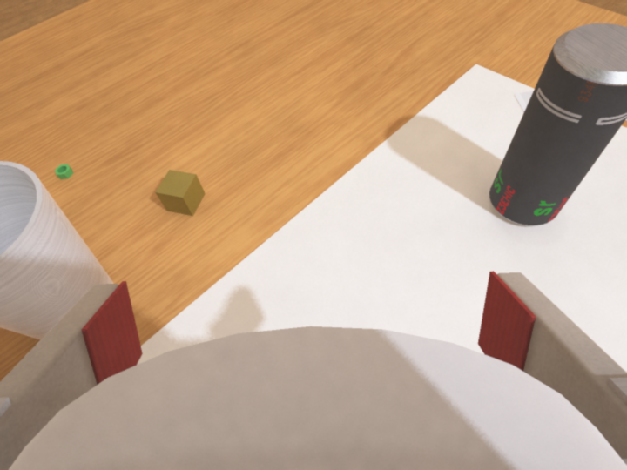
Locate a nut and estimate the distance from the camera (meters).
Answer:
(64, 171), 0.378 meters

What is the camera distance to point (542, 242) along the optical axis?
30.5cm

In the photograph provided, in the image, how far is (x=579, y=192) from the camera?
32.7 cm

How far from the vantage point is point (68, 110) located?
440 mm

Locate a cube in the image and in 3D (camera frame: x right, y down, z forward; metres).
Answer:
(180, 192), at (-0.108, -0.034, 0.327)

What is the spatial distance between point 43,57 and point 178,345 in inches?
17.54

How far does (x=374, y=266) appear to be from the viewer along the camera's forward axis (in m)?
0.304

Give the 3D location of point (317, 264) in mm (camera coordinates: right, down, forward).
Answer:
(3, 22, 309)

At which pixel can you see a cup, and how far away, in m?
(38, 256), 0.220 m

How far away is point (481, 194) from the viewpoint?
33.4 cm

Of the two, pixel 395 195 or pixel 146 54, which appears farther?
pixel 146 54

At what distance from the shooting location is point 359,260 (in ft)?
1.011

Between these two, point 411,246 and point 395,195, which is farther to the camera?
point 395,195

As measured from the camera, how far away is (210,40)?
496 mm

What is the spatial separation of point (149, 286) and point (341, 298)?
148 mm

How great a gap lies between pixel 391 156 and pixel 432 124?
57 mm

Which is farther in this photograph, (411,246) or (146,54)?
(146,54)

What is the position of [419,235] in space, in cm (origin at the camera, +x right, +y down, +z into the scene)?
(8.3, 0.0, 31.7)

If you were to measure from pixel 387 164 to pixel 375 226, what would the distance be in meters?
0.068

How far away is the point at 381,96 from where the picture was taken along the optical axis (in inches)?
16.25

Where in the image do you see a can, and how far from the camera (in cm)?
[564,124], 23.3 cm
